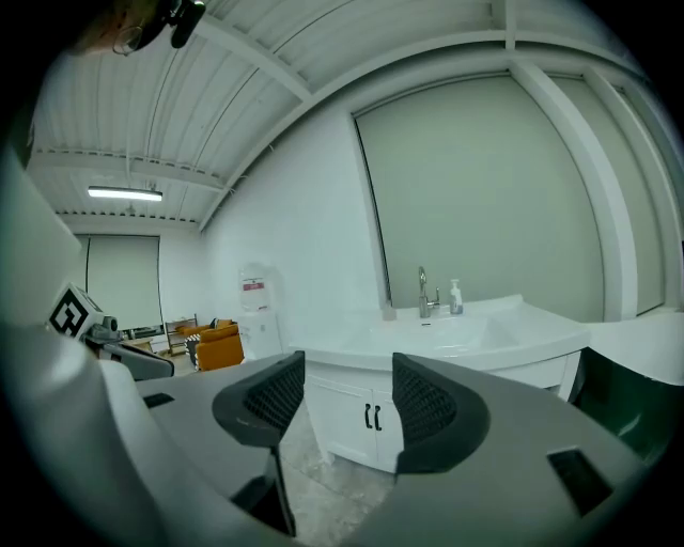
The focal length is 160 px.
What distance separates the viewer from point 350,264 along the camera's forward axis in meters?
1.039

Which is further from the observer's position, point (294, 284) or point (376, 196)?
point (294, 284)

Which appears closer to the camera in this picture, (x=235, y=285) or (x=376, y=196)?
(x=376, y=196)

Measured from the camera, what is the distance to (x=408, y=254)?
0.981 metres

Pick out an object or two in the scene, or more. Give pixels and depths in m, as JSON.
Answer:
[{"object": "bottle", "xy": [456, 297], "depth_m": 0.653}]

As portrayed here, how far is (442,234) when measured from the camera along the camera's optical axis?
0.869 metres

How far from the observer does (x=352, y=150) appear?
1.030 metres

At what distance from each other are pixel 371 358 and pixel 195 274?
4.708 meters

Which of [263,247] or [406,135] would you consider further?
[263,247]

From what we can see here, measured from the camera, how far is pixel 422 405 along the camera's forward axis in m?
0.073

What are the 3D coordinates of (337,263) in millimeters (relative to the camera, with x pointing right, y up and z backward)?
(-40, 65, -1096)

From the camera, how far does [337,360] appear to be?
1.633 feet

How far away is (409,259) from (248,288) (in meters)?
1.393

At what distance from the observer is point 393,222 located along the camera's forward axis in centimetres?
103.7

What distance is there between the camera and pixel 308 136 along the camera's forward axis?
1.299 m

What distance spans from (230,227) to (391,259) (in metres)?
2.579

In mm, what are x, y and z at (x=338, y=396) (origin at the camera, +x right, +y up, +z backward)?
(-18, -476, -530)

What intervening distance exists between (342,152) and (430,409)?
4.680 feet
